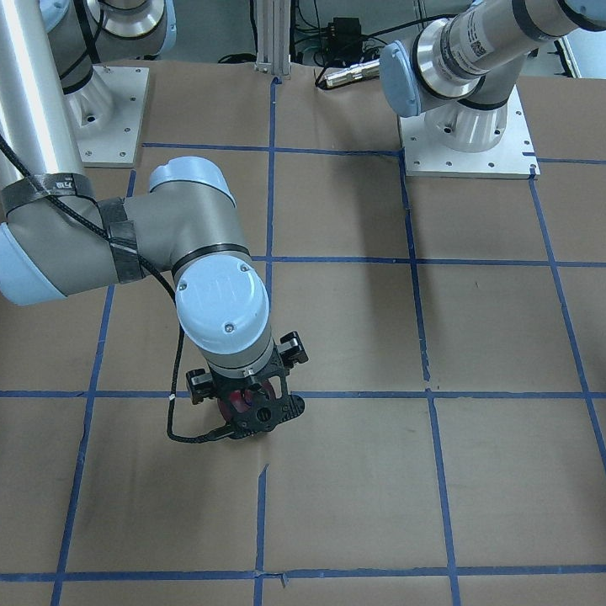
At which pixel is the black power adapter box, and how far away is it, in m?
(341, 40), 2.239 m
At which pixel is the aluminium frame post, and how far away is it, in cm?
(273, 47), 114.5 cm
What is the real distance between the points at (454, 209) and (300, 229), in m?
0.277
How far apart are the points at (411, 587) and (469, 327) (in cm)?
39.0
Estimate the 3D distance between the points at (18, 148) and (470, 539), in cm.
68.9
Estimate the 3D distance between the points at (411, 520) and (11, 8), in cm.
72.1
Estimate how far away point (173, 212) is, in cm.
53.4
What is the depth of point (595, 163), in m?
1.110
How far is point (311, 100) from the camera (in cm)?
116.0
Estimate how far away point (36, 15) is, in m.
0.536
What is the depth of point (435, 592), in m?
0.736
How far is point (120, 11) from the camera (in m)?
0.855
